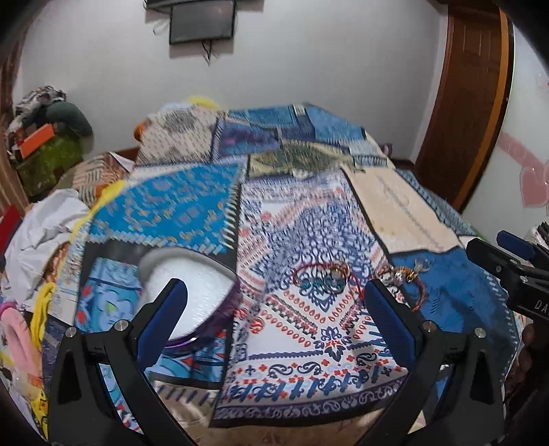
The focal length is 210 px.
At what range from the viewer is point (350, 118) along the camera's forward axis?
150.2 centimetres

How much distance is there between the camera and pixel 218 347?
150mm

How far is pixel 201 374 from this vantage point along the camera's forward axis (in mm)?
127

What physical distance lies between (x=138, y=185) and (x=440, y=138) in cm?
223.8

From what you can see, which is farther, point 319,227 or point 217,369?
point 319,227

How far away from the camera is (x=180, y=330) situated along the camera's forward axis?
13.3 centimetres

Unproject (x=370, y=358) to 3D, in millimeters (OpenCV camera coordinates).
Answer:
(64, 92, 108)

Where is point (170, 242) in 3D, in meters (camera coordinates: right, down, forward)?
(-0.126, 0.025, 0.232)

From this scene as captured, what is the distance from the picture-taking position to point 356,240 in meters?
0.201

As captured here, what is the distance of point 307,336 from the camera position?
0.131 meters

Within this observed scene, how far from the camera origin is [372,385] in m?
0.089

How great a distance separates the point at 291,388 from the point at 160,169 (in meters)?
0.531

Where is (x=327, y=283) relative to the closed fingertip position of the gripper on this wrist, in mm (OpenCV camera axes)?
(44, 17, 36)

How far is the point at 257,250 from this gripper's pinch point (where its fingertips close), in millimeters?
111

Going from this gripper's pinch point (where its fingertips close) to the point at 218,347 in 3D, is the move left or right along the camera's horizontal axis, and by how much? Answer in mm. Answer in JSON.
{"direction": "left", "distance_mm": 47}

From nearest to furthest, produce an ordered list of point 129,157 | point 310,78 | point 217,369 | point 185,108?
1. point 217,369
2. point 185,108
3. point 129,157
4. point 310,78

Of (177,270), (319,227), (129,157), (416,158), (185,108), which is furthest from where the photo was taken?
(416,158)

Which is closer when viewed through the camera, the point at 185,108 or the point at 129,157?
the point at 185,108

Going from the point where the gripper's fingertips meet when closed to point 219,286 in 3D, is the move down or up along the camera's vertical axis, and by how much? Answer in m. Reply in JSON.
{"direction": "down", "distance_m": 0.020}

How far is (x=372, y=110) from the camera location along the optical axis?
146.9 centimetres

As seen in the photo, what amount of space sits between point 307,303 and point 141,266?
156mm

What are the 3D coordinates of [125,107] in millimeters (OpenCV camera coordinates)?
(-1032, -780, 1019)

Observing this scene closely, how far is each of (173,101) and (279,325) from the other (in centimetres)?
148.0

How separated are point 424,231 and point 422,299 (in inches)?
5.63

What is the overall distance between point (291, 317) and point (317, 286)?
3.6 cm

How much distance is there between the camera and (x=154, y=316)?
0.233ft

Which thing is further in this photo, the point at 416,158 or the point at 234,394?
the point at 416,158
